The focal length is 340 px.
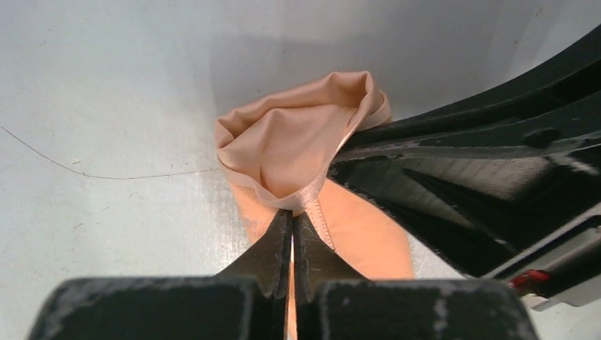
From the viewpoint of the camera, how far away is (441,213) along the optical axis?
0.447 feet

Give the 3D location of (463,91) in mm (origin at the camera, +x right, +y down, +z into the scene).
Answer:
(85, -41, 176)

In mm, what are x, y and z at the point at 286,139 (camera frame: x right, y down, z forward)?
(-6, -13, 146)

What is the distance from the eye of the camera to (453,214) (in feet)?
0.438

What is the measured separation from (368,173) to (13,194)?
164 mm

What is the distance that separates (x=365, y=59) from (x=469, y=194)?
0.244 feet

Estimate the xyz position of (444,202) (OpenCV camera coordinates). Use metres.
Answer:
(0.056, 0.013, 0.132)

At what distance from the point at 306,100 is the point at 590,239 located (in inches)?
4.53

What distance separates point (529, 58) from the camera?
173 millimetres

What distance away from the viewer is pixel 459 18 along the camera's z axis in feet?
0.506

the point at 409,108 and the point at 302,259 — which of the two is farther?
the point at 409,108

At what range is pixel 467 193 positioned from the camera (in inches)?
5.06

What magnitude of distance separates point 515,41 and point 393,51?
0.211ft

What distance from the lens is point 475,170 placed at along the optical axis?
12.2 cm

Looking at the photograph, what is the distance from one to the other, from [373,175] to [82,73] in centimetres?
12.5

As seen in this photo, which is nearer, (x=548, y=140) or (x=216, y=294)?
(x=216, y=294)

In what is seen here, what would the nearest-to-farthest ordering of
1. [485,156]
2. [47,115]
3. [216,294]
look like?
[216,294] → [485,156] → [47,115]

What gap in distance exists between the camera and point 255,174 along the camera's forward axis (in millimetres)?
143

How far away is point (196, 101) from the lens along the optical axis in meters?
0.150

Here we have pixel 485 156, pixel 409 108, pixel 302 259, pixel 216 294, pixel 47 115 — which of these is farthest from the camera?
pixel 409 108

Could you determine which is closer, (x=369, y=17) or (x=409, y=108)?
(x=369, y=17)

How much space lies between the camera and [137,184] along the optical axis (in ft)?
0.548

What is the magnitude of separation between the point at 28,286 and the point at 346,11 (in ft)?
0.737
